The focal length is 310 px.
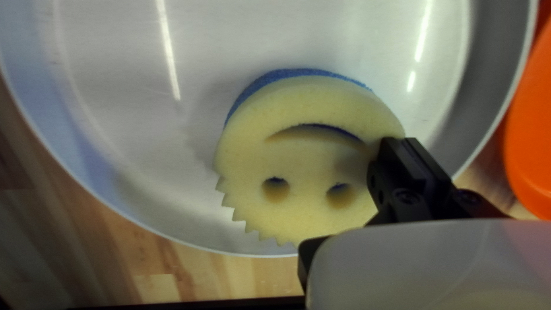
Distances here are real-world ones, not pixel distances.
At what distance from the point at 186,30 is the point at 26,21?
0.071m

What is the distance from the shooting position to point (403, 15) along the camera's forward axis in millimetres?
157

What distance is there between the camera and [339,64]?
0.170 metres

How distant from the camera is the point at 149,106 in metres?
0.177

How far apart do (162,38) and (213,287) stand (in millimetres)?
218

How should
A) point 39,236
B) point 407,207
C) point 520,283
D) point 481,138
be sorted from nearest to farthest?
point 520,283
point 407,207
point 481,138
point 39,236

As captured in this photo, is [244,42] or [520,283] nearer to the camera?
[520,283]

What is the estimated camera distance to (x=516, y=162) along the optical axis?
21.1 cm

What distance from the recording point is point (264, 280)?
28.1 centimetres

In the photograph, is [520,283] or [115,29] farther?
[115,29]

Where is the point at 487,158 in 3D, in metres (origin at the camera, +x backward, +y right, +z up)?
(-0.214, 0.148, 0.003)

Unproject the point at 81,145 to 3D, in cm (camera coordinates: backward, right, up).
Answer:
(-17.7, -11.1, 1.0)

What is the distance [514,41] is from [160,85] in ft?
0.597

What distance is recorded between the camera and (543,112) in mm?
194

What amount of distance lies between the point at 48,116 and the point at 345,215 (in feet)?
0.548

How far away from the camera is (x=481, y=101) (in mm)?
173

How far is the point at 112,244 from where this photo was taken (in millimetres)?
242
